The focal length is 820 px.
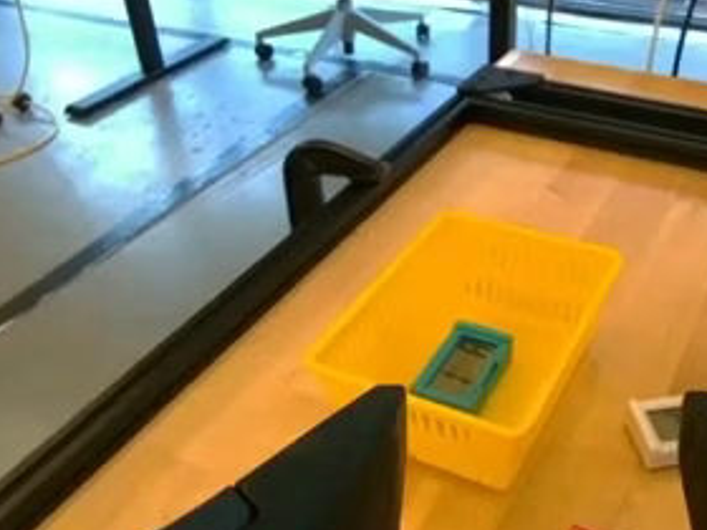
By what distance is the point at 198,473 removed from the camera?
41.5cm

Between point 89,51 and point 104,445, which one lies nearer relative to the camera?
point 104,445

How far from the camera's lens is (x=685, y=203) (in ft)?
1.908

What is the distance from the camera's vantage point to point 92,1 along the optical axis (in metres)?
3.732

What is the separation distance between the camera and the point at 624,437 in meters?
0.404

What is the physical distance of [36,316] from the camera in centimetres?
195.0

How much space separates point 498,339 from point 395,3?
10.479 feet

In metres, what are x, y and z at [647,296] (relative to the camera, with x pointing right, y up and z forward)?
(0.185, -0.020, 0.496)

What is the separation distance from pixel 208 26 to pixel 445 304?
3154 millimetres

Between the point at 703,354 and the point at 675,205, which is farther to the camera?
the point at 675,205

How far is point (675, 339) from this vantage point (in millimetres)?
462

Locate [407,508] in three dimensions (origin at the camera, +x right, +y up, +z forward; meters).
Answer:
(0.026, -0.115, 0.383)

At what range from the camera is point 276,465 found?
0.268ft

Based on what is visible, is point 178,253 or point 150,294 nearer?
point 150,294

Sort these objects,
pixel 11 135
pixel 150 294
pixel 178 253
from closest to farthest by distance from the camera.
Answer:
pixel 150 294 < pixel 178 253 < pixel 11 135

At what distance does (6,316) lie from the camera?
1.960 m

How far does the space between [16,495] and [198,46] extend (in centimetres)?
302.4

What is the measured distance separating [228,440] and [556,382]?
17.2 centimetres

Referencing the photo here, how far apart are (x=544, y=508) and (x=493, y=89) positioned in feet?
1.451

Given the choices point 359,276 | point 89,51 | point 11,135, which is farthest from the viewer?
point 89,51

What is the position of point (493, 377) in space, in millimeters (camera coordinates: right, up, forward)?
(76, -61, 434)

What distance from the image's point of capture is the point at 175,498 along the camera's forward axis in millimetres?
403

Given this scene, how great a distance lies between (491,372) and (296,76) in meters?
2.674
